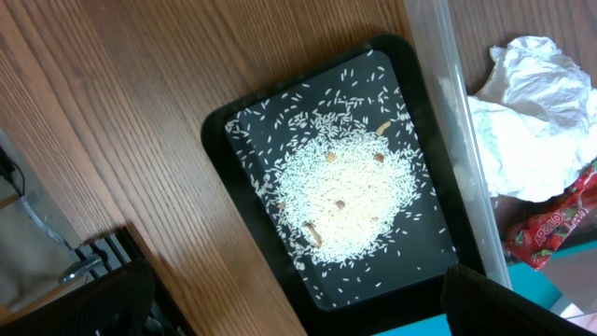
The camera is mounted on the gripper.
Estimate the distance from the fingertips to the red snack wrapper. It measures 28.9 centimeters.
